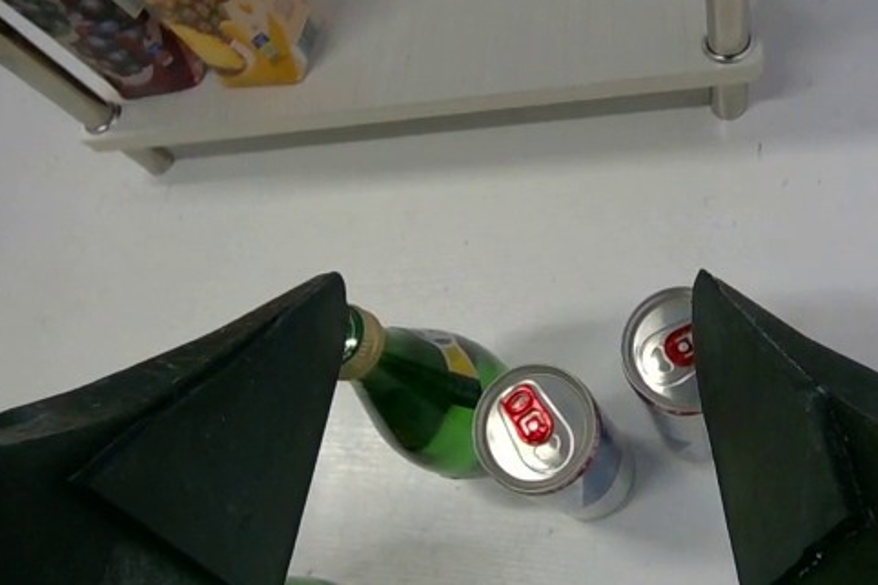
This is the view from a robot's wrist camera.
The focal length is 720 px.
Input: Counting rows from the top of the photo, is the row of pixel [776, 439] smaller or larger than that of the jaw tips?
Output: Larger
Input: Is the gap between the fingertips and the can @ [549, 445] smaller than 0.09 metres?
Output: No
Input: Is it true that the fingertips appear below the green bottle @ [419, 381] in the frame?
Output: No
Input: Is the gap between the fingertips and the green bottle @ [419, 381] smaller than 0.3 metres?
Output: Yes
